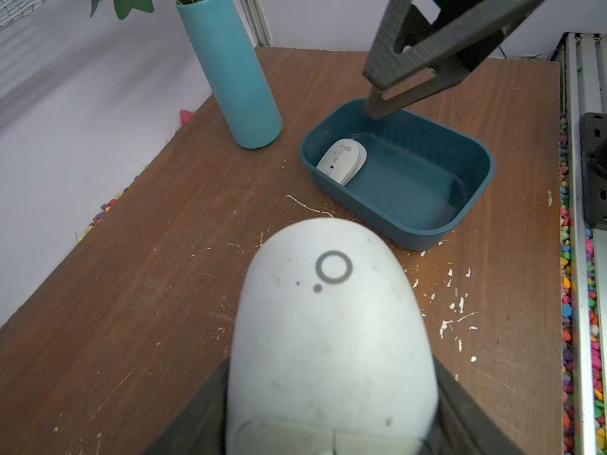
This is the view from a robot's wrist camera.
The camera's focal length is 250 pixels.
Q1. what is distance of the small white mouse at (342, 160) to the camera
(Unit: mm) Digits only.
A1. 393

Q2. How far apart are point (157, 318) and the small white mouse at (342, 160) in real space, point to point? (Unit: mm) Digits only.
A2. 338

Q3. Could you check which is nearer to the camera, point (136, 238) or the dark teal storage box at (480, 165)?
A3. dark teal storage box at (480, 165)

